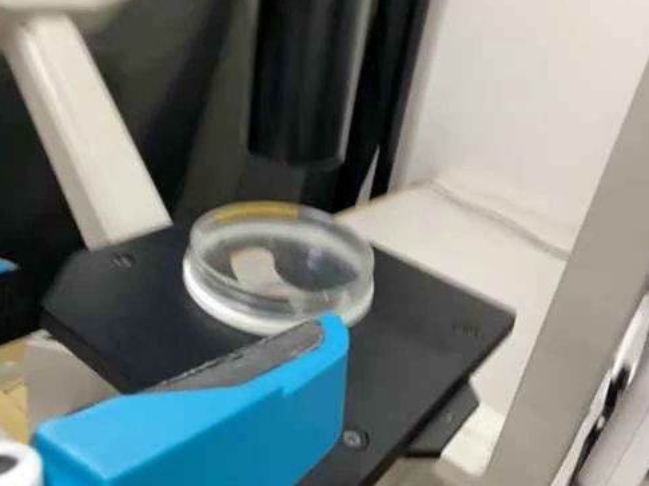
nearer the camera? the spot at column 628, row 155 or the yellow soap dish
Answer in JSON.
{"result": null}
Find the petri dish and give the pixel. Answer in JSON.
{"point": [281, 265]}
